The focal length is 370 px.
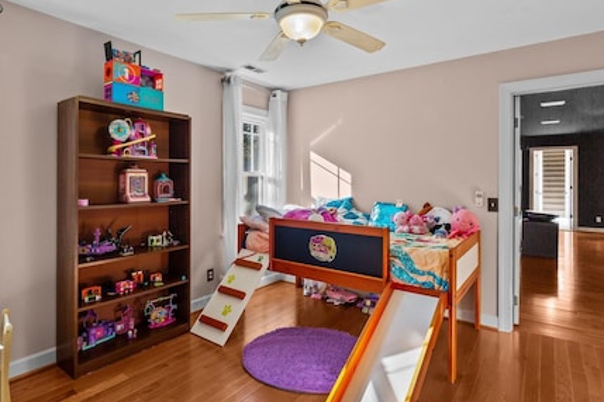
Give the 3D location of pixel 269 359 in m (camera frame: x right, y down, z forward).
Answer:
(-0.24, 1.13, 2.72)

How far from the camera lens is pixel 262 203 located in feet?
15.1

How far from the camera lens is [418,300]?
2.65 m

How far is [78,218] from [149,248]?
0.65 metres

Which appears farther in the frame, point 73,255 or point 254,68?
point 254,68

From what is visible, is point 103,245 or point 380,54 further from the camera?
point 380,54

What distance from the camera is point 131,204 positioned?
273 cm

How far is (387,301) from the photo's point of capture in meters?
2.62

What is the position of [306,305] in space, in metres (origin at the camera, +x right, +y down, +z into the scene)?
(0.03, 1.07, 3.89)

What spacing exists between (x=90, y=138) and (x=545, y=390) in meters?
3.50

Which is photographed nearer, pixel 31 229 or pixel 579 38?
pixel 31 229

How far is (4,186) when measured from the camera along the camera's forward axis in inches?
90.5

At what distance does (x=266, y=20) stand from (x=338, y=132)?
193 cm

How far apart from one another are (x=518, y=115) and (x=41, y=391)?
162 inches

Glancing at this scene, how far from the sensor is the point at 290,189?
15.9 ft

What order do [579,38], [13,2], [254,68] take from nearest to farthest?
1. [13,2]
2. [579,38]
3. [254,68]

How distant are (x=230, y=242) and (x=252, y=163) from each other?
3.56 feet

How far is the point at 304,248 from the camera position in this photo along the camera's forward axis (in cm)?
304

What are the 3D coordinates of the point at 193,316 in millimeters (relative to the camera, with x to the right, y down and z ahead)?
(-1027, 1079, 3485)

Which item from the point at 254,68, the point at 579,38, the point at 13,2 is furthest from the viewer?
the point at 254,68

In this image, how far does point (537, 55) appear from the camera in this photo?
3.16 meters

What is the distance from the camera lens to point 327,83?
4371 mm

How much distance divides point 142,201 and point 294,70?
206 cm
